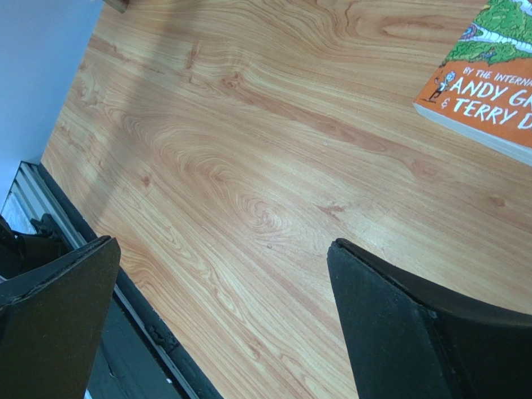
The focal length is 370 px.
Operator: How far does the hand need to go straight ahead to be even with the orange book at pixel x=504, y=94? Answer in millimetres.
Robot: Looks like 106 millimetres.
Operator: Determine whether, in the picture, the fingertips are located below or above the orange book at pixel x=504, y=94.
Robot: In the picture, the fingertips are below the orange book at pixel x=504, y=94.
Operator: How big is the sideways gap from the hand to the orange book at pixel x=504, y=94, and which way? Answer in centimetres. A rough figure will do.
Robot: It comes to 17 centimetres right.
